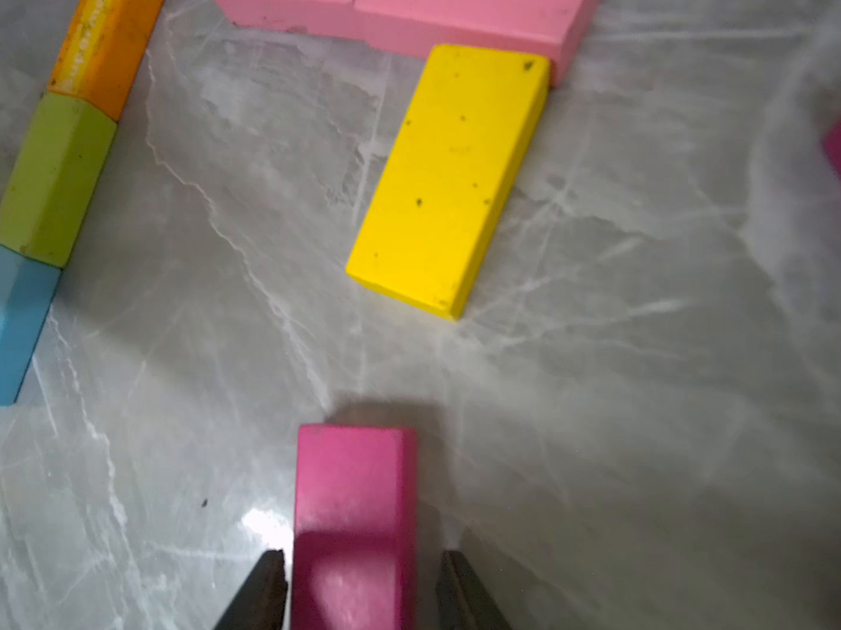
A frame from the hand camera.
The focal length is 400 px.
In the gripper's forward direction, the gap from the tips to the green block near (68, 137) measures 107 millimeters.
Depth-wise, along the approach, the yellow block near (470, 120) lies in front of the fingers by 47 millimeters.
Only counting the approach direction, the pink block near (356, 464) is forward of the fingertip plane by 11 millimeters.
